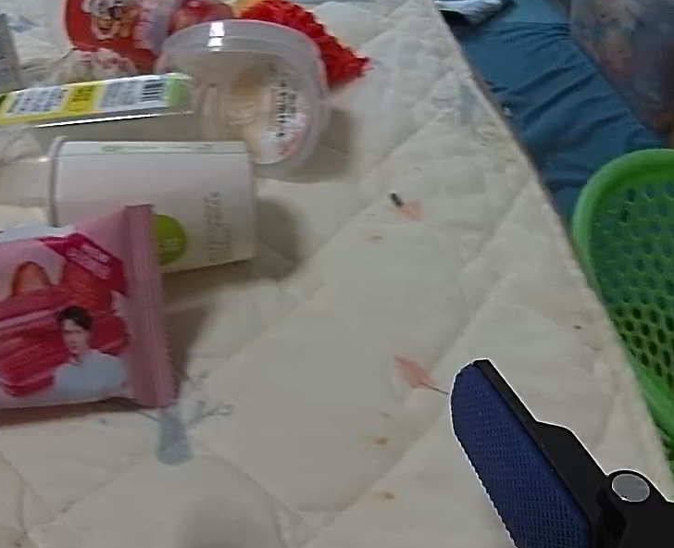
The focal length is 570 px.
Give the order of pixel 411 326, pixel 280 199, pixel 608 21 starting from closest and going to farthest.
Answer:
pixel 411 326 < pixel 280 199 < pixel 608 21

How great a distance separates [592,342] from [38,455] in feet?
0.773

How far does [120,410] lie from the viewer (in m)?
0.206

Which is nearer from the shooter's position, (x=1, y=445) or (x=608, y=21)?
(x=1, y=445)

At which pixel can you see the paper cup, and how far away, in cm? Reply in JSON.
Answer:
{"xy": [151, 198], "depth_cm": 21.0}

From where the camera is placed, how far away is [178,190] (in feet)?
0.702

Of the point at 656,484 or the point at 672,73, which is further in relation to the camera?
the point at 672,73

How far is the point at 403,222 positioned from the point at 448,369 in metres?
0.084

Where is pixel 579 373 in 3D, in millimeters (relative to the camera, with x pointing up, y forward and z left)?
(-45, 230, -106)

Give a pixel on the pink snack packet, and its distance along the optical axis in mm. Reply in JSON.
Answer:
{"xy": [21, 321], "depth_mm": 182}

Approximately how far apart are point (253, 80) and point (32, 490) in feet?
0.704

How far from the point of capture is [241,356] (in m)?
0.228

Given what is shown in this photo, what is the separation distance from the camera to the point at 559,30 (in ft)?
3.658

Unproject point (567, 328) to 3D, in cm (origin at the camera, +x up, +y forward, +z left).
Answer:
(-2.6, 24.5, -10.5)

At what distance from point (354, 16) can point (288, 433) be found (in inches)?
13.82

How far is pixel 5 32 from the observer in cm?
31.3

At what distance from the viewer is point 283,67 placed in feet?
0.881

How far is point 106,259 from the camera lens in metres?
0.190

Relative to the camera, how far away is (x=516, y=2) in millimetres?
1211
